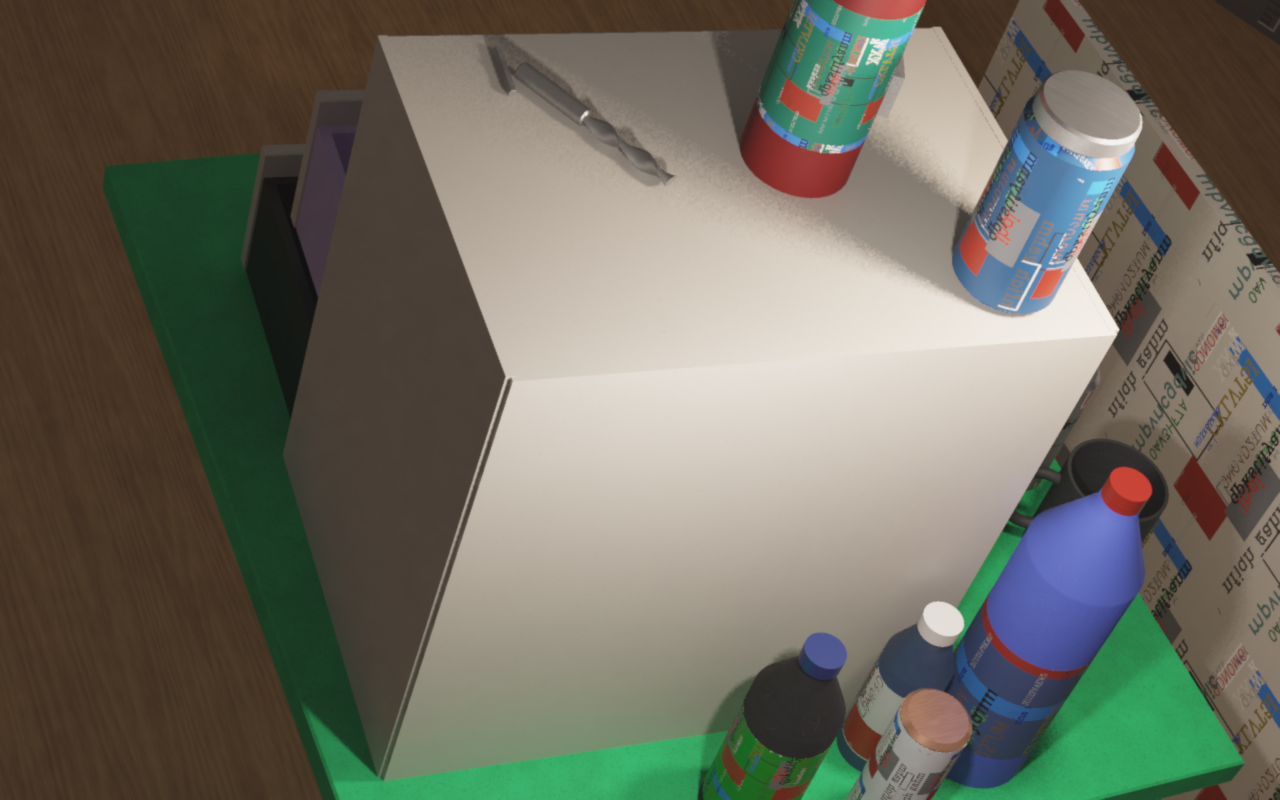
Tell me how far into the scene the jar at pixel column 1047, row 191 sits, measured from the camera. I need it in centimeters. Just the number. 142
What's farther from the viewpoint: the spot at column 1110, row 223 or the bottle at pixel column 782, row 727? spot at column 1110, row 223
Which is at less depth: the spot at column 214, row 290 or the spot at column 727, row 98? spot at column 727, row 98
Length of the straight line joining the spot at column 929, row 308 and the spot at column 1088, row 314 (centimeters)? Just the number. 11
